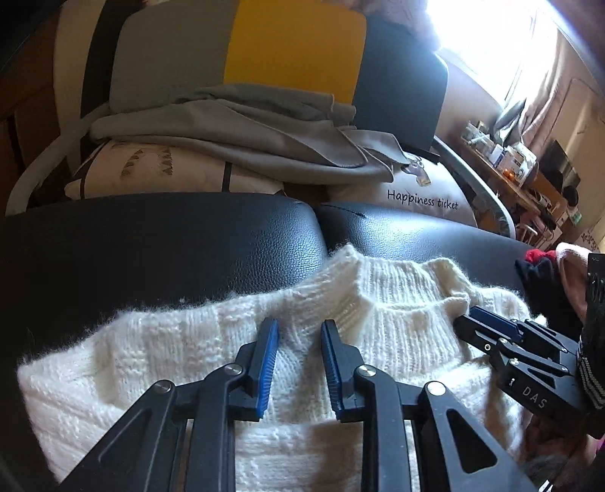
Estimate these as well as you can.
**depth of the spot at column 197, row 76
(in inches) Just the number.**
16.7

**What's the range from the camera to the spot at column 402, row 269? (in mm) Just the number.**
170

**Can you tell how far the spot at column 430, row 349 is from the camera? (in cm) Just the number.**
12.7

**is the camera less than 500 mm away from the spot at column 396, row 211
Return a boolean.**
True

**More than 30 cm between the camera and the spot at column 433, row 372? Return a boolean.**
False

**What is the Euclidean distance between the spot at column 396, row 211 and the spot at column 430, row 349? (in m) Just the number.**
0.171

